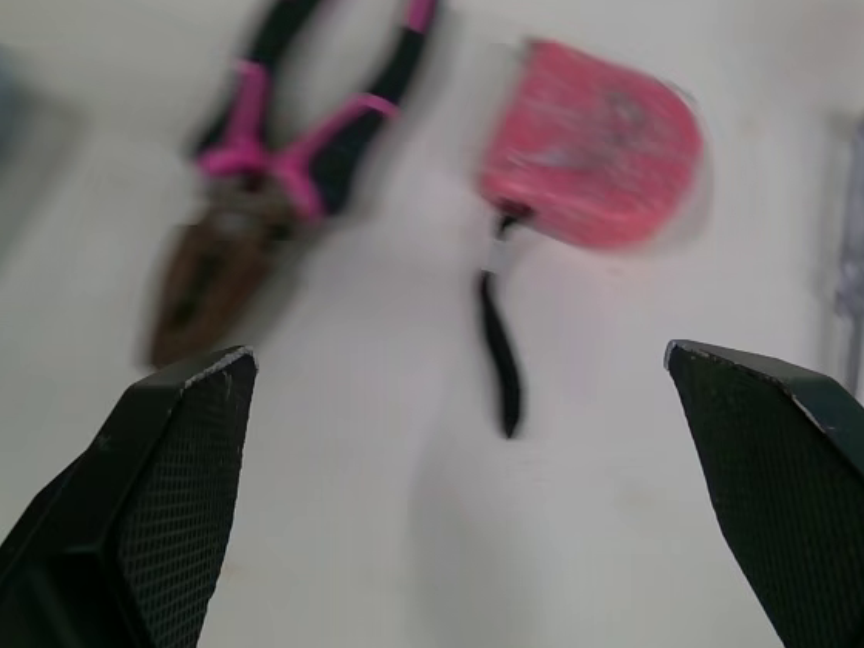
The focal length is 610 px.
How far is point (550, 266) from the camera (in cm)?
17.3
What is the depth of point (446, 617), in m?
0.139
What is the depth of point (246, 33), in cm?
20.1
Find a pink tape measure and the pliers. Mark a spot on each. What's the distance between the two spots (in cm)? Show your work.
Pink tape measure: at (593, 147), depth ≈ 17.1 cm
Pliers: at (276, 176), depth ≈ 16.6 cm
Gap across the image ≈ 8.9 cm
Depth gap = 17.1 - 16.6 = 0.5 cm
Total distance = √(gap across the image² + depth gap²) = √(8.9² + 0.5²) = 8.9 cm
